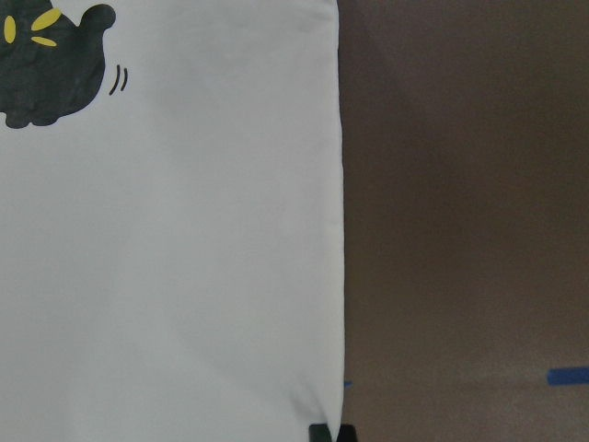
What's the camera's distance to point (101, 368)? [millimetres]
299 mm

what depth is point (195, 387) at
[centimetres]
27.3 cm

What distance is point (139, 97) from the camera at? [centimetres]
28.2 cm

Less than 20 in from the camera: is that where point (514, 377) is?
yes

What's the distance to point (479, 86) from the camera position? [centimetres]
24.6 cm

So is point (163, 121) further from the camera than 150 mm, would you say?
yes

